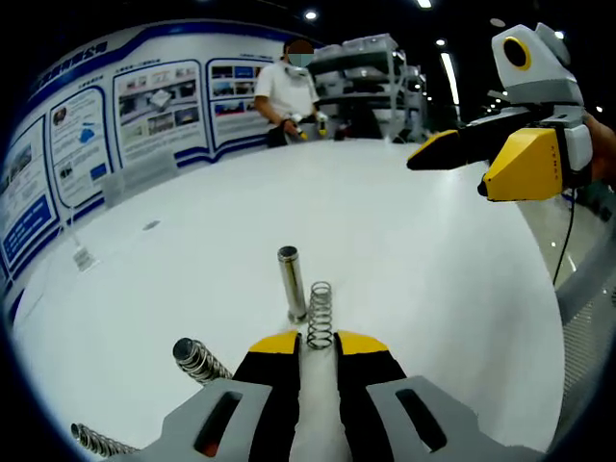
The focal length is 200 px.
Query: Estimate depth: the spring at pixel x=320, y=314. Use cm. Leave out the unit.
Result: 13.8
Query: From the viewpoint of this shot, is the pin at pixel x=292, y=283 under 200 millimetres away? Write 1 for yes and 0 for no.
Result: 1
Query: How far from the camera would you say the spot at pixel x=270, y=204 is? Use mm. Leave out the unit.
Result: 330
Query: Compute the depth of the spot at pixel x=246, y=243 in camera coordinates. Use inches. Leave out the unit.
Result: 9.1
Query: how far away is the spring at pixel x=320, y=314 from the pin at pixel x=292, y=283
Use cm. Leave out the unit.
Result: 3.8
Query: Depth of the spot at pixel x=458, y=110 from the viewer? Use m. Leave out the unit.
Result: 2.993
